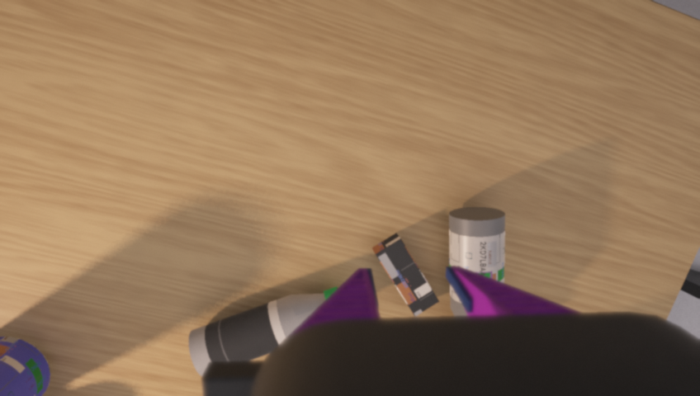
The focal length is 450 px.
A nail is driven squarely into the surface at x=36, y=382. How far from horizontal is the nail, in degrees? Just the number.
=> 0
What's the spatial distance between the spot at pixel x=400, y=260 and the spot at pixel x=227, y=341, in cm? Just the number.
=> 17.2
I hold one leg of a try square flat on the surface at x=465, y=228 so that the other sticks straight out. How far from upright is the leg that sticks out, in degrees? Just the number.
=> 46
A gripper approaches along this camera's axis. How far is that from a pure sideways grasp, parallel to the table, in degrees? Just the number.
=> 76
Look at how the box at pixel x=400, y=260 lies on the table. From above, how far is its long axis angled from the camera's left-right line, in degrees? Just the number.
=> 59
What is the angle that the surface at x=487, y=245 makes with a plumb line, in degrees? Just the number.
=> 90
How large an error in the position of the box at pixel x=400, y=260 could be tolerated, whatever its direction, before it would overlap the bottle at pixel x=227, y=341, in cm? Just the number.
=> 4.7
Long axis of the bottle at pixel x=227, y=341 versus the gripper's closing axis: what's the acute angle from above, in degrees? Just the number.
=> 17
